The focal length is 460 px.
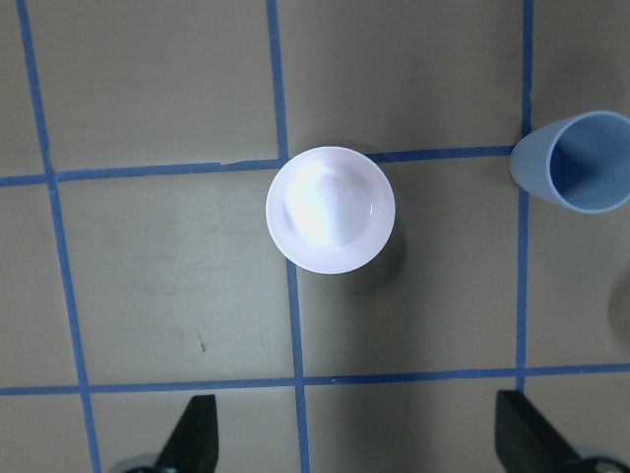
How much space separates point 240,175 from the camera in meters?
0.474

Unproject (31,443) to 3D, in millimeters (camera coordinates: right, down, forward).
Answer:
(-342, 247, 537)

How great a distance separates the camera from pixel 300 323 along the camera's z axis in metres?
0.501

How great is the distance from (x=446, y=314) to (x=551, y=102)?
0.241m

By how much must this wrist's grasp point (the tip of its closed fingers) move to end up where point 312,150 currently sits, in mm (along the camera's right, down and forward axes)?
(-18, -141, 280)

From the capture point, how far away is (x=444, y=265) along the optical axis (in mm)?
485

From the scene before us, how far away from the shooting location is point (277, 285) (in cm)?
49.4

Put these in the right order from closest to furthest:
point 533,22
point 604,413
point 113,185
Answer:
point 533,22, point 113,185, point 604,413

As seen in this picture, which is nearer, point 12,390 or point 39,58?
point 39,58

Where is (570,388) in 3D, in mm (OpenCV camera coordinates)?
(280, 171, 507)

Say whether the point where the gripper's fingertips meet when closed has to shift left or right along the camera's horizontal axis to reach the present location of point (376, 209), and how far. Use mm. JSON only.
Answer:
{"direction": "right", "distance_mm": 48}

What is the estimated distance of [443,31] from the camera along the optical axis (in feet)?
1.455

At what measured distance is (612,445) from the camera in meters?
0.518

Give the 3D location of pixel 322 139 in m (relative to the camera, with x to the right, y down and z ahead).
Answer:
(0.003, -0.098, 0.465)

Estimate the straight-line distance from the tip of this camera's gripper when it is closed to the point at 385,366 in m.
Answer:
0.363

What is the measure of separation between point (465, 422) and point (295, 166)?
0.345 metres

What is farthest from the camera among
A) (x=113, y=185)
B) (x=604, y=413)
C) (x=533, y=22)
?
(x=604, y=413)

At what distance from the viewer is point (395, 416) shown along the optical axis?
518mm

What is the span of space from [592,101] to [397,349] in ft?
1.059

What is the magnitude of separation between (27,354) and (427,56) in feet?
1.782

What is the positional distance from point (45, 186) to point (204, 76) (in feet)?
0.677

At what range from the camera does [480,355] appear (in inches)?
19.78

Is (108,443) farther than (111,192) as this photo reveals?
Yes

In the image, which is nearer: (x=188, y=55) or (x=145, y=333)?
(x=188, y=55)

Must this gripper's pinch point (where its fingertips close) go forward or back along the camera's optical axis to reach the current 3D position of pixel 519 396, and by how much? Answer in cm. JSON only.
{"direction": "back", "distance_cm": 2.1}

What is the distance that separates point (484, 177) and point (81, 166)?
42.0 centimetres

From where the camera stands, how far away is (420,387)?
511 mm
